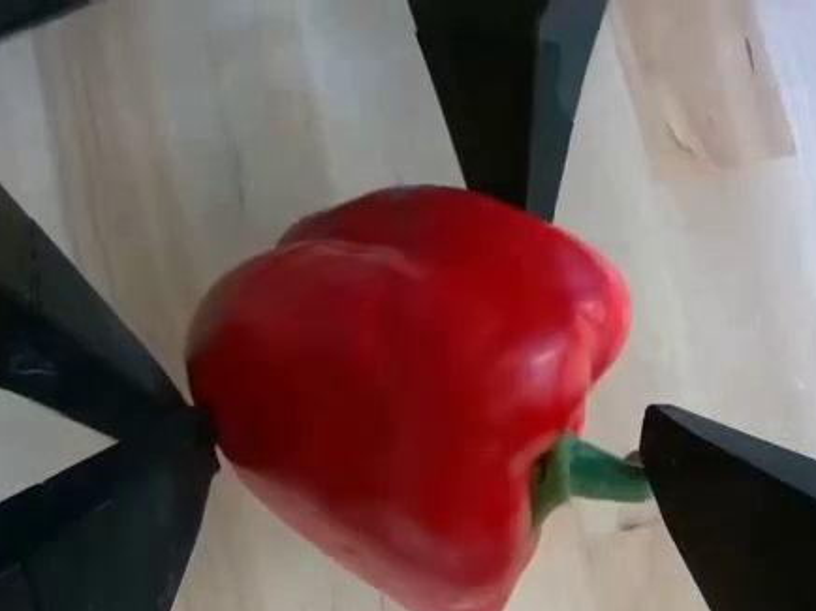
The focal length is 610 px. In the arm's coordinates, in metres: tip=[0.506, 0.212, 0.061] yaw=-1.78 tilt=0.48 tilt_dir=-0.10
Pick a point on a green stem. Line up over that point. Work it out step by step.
Green stem: pixel (580, 470)
Going straight down, the gripper lands at: (449, 443)
Offset right in the picture ≈ 0.020 m
Offset up in the picture ≈ -0.004 m
Picture right, in the arm's axes = (cos(yaw), sin(yaw)) = (cos(-1.78), sin(-1.78)) = (-0.208, -0.978)
Picture up, in the arm's axes = (-sin(yaw), cos(yaw)) = (0.978, -0.208)
Move = offset right · picture right + offset up · picture up = 0.020 · (-0.208, -0.978) + (-0.004) · (0.978, -0.208) = (-0.008, -0.019) m
New position = tip + move = (0.506, 0.212) + (-0.008, -0.019) = (0.498, 0.193) m
Length of the move = √((-0.008)² + (-0.019)²) = 0.021 m
Lined up already (within 0.02 m)? 0.021 ≥ 0.02, so no
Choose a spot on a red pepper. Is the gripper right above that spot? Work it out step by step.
Red pepper: pixel (408, 341)
Going straight down, the gripper lands at: (449, 443)
Offset right in the picture ≈ -0.006 m
Offset up in the picture ≈ 0.016 m
Picture right, in the arm's axes = (cos(yaw), sin(yaw)) = (cos(-1.78), sin(-1.78)) = (-0.208, -0.978)
Picture up, in the arm's axes = (-sin(yaw), cos(yaw)) = (0.978, -0.208)
Move = offset right · picture right + offset up · picture up = -0.006 · (-0.208, -0.978) + 0.016 · (0.978, -0.208) = (0.017, 0.003) m
New position = tip + move = (0.506, 0.212) + (0.017, 0.003) = (0.523, 0.215) m
Length of the move = √(0.017² + 0.003²) = 0.017 m
Lined up (within 0.02 m)? 0.017 < 0.02, so yes
